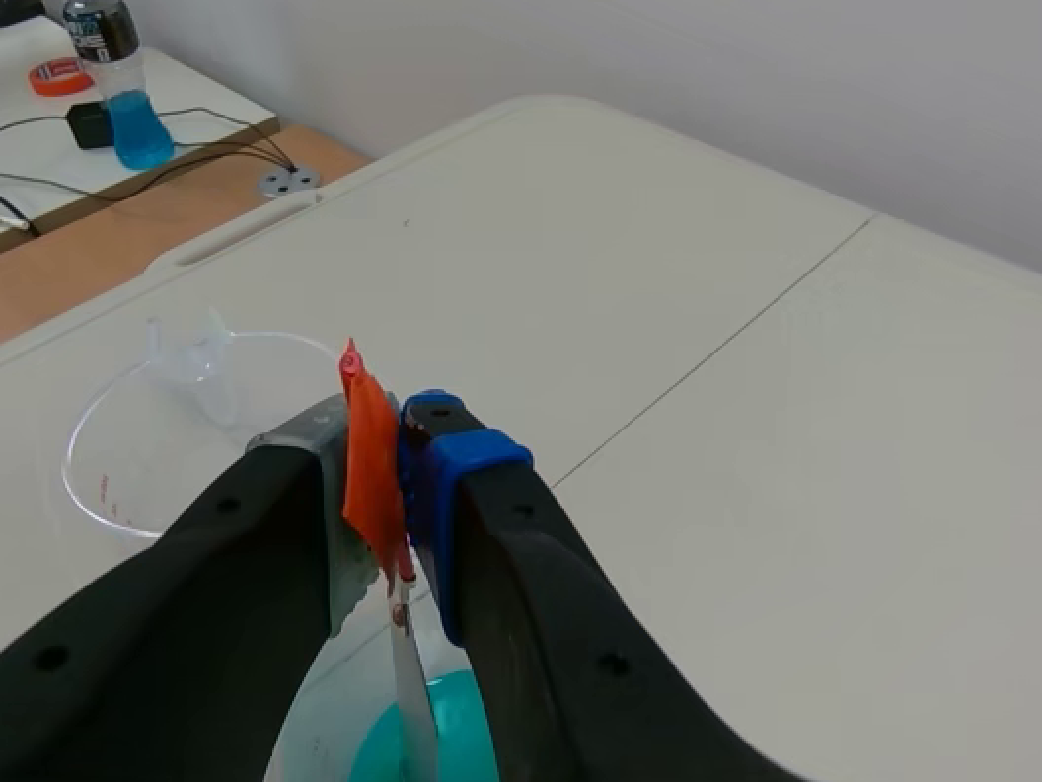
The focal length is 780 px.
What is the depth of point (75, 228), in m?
0.87
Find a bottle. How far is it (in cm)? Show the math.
Location: (95, 14)
Edge pixels: (91, 74), (141, 54)
Size in the image = sqrt((141 - 91)**2 + (74 - 54)**2) = 54 px
Physical size ~ 6.0 cm
Depth = focal length * physical size / size in the image = 780 * 6.0 / 54 = 86.7 cm
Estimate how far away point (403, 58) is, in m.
0.80
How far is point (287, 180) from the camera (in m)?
0.93
